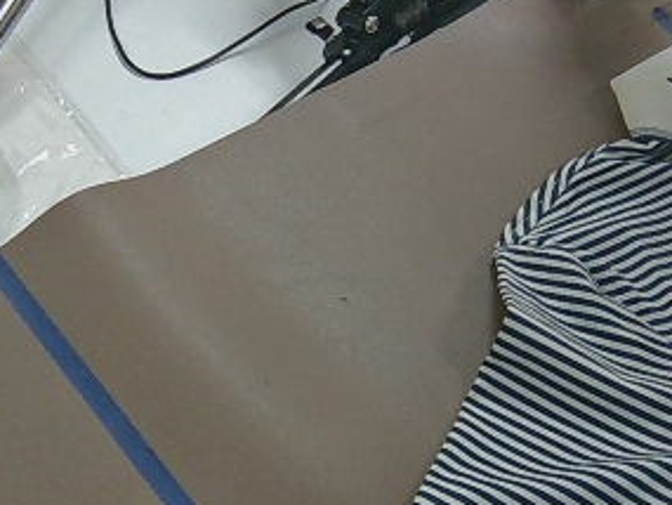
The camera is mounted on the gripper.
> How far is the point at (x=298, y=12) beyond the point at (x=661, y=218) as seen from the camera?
Approx. 0.257 m.
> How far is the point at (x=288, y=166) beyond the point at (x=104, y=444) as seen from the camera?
Approx. 0.113 m.
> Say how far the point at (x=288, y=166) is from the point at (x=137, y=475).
Approx. 0.189 m.
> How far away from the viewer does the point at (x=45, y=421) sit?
Approx. 0.450 m.
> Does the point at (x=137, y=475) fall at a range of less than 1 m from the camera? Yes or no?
Yes.
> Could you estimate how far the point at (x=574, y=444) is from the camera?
Approx. 0.471 m.
